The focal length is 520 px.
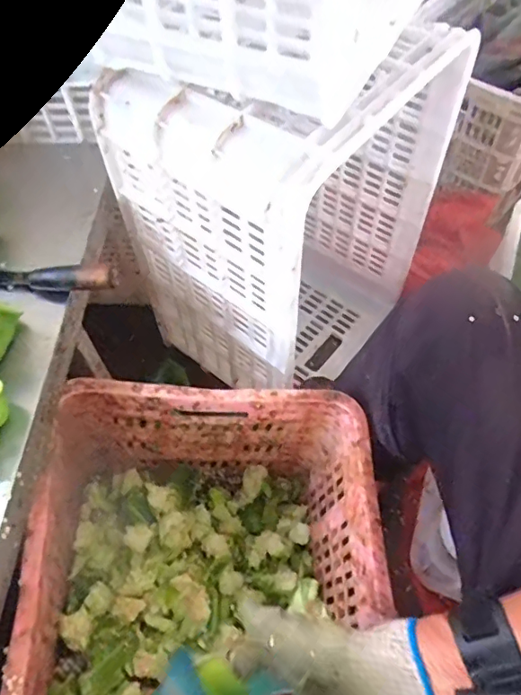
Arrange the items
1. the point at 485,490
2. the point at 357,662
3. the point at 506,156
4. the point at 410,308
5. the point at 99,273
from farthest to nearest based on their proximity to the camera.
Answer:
the point at 506,156
the point at 99,273
the point at 410,308
the point at 485,490
the point at 357,662

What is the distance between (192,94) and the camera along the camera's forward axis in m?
0.521

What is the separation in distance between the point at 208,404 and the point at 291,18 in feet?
1.233

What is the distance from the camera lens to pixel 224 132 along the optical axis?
492 mm

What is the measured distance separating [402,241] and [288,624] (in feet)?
2.141

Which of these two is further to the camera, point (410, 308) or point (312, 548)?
point (312, 548)

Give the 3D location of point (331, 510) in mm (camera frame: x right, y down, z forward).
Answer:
(87, 200, 644)

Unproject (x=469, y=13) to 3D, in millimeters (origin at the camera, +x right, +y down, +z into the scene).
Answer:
(494, -789, 1240)

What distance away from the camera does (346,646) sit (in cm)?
36.3

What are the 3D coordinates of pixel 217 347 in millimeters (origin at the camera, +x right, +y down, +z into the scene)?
(-65, 1, 796)

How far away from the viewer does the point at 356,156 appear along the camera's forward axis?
80.7cm

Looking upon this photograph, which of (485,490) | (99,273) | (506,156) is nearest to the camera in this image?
(485,490)

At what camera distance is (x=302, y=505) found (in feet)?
2.455

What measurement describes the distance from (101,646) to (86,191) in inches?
20.93

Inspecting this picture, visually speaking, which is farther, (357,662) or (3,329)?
(3,329)

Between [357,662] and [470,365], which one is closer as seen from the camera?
[357,662]

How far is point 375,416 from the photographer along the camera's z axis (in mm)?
590

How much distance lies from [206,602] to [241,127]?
1.703 feet

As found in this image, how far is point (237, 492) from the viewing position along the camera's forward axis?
0.785 m

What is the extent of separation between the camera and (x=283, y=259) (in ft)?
1.709

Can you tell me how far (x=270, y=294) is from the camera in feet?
1.933

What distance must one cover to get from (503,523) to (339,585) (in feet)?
0.831

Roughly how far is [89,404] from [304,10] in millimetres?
424
